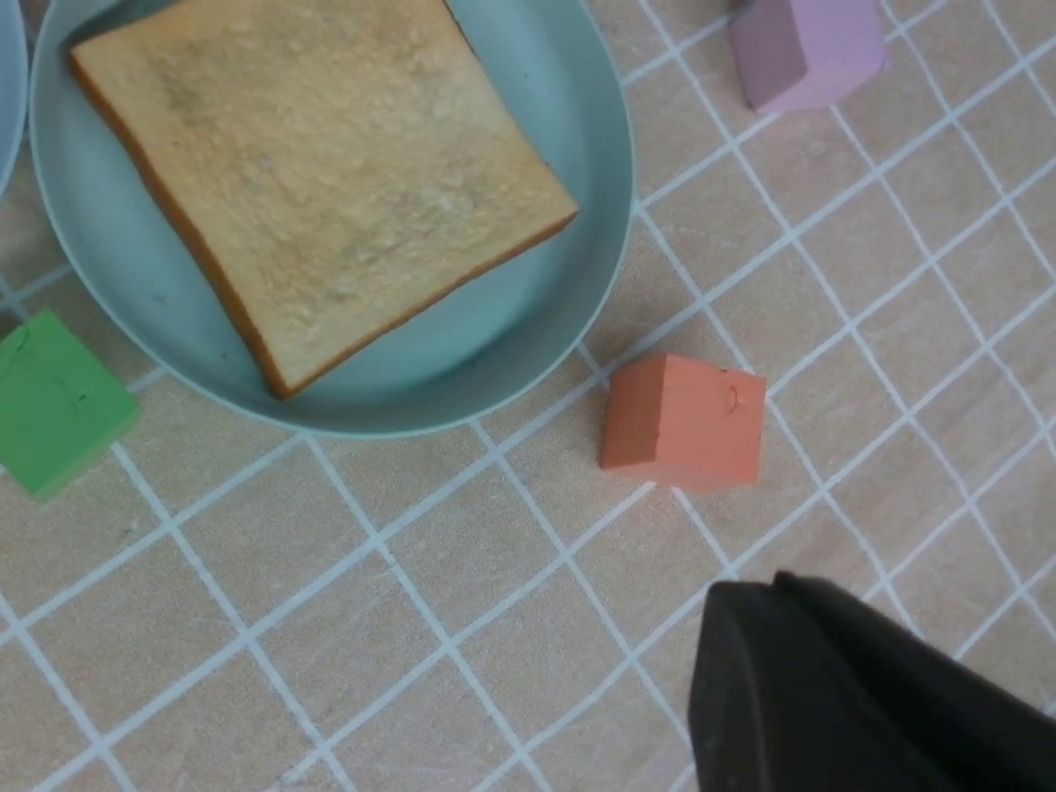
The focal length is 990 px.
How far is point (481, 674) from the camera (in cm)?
30.8
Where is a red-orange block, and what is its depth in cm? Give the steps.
Pixel: (685, 410)
Edges: (607, 412), (761, 434)
Apparent span = √((761 − 607)² + (434 − 412)²) = 156 px
Actual span ≈ 4.7 cm
Distance from the camera = focal length × actual span / apparent span = 990 × 4.7 / 156 = 29.8 cm
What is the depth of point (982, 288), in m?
0.386
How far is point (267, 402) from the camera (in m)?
0.293
